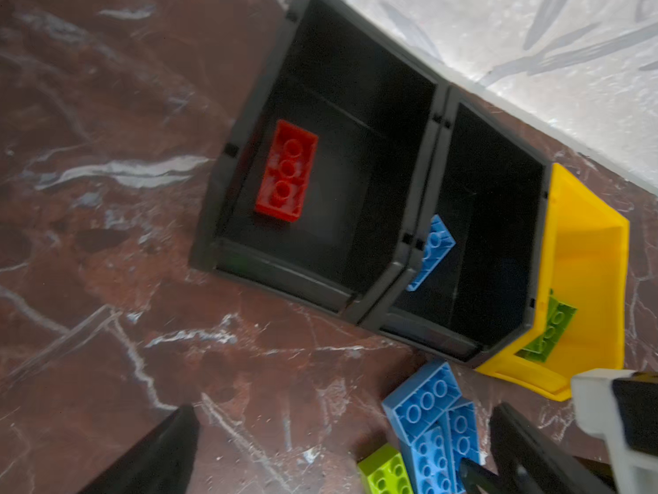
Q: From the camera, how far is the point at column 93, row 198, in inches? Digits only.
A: 7.9
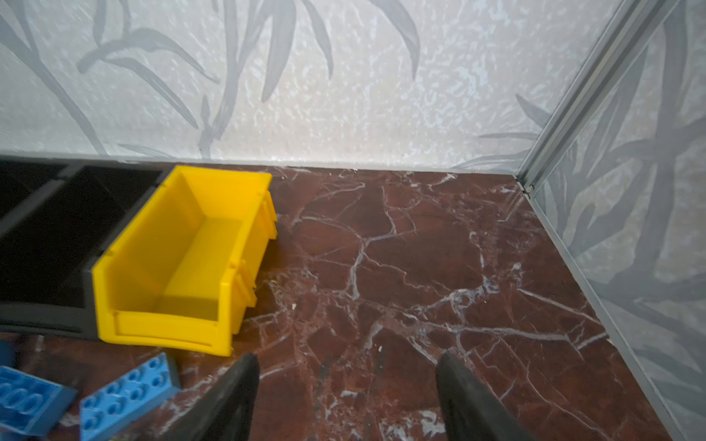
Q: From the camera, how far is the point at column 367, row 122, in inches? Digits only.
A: 16.7
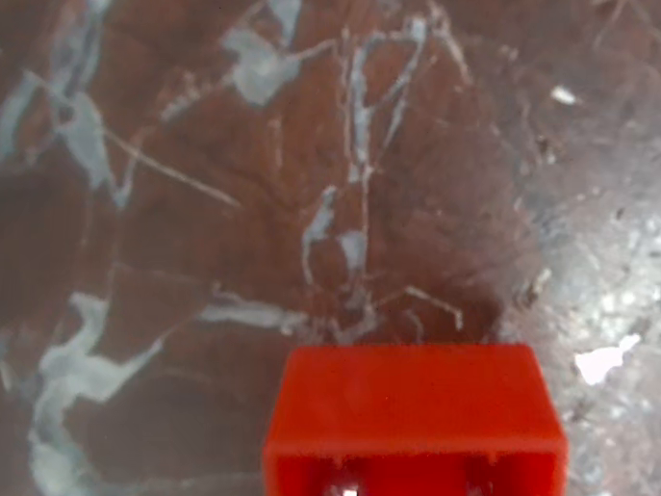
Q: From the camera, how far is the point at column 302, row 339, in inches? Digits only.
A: 3.6
